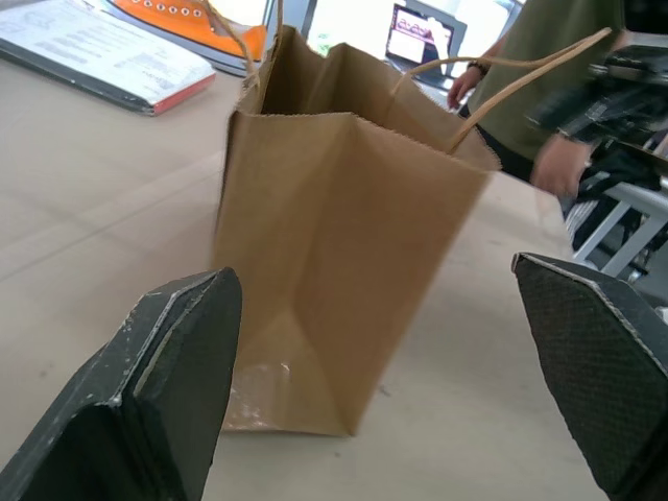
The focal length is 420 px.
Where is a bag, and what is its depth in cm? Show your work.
Pixel: (349, 198)
Edges: (221, 201), (417, 307)
Apparent size = sqrt((417 - 221)**2 + (307 - 201)**2) = 223 px
Actual size ~ 8.6 cm
Distance = focal length * actual size / apparent size = 420 * 8.6 / 223 = 16.2 cm
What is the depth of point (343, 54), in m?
0.238
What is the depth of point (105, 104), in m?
0.420
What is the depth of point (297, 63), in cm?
24.8
